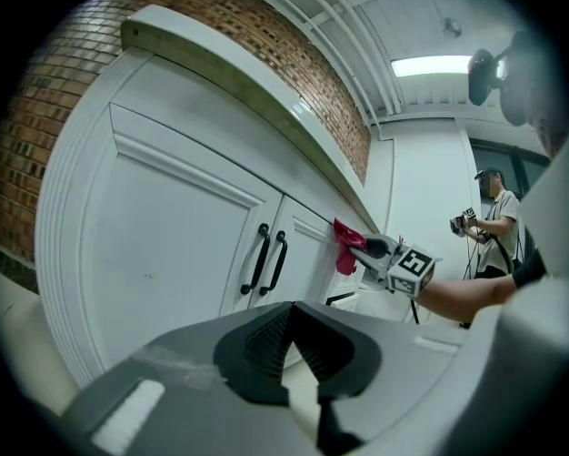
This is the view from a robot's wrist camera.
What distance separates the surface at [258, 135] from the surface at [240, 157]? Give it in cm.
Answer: Around 5.0 cm.
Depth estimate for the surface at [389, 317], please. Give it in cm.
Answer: Somewhere near 66.9 cm.
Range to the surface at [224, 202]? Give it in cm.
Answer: Approximately 18.1 cm.
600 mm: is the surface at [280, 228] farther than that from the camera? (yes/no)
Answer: no
